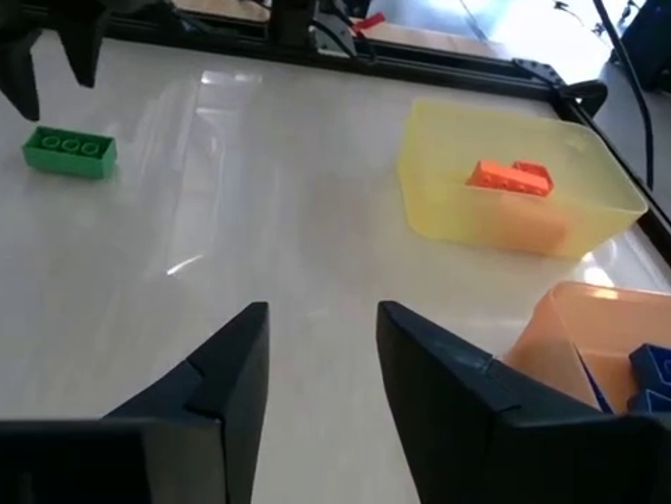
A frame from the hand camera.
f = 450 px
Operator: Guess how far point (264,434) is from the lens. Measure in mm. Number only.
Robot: 259
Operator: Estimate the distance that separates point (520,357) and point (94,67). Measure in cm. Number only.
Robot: 38.1
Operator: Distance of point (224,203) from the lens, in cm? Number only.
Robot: 37.3
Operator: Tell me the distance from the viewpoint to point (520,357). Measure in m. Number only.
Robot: 0.323
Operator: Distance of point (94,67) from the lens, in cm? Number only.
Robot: 33.6
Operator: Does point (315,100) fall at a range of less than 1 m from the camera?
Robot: yes
